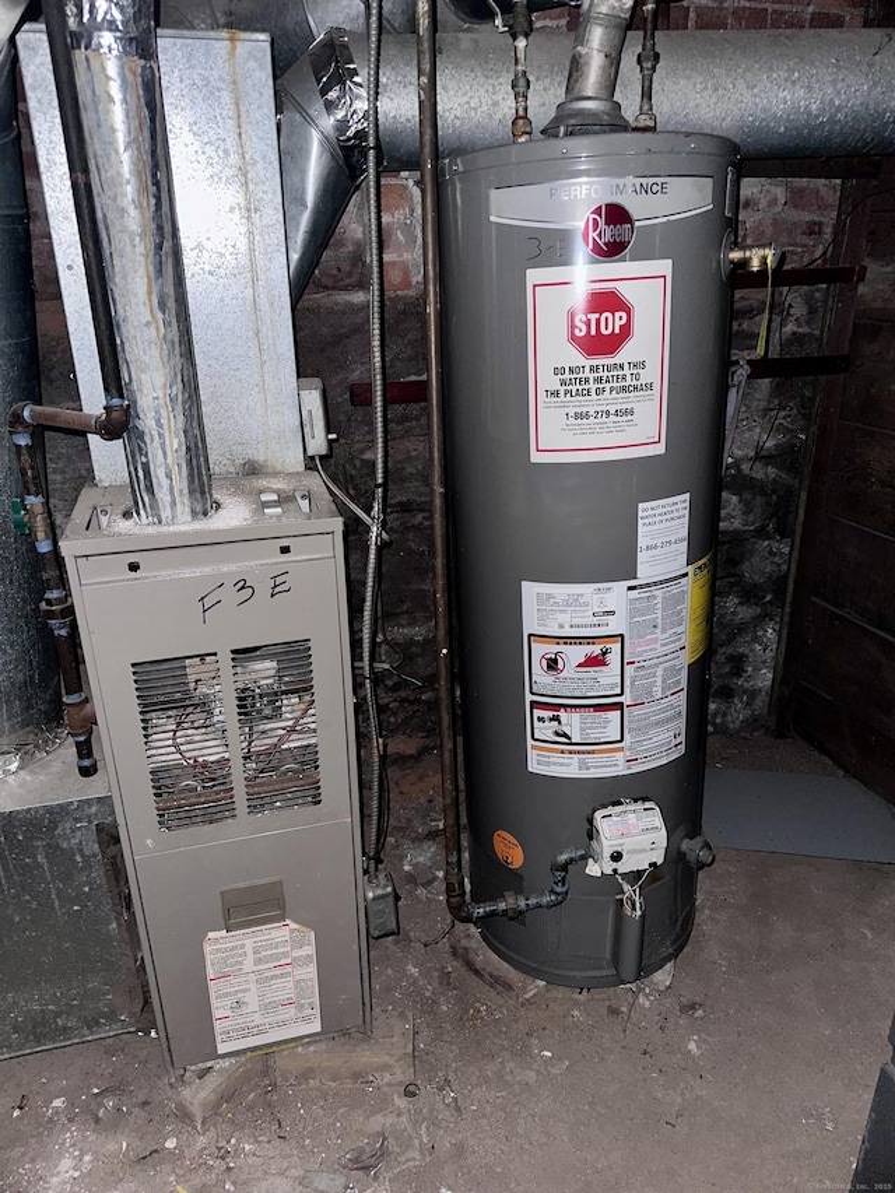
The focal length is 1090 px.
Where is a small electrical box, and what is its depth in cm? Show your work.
Location: (628, 838)
Opposite edges: (588, 867), (660, 816)
Size in pixels = √((660 - 588)² + (867 - 816)²) = 88 px
Real size ≈ 14.5 cm
Depth = focal length × real size / size in pixels = 1090 × 14.5 / 88 = 179.6 cm
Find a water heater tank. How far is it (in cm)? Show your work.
Location: (588, 525)
Opposite edges: (581, 979), (588, 140)
Size in pixels = √((588 - 581)² + (979 - 140)²) = 839 px
Real size ≈ 129.8 cm
Depth = focal length × real size / size in pixels = 1090 × 129.8 / 839 = 168.6 cm
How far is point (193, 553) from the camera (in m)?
1.53
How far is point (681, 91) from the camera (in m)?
1.74
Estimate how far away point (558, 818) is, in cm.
184.2
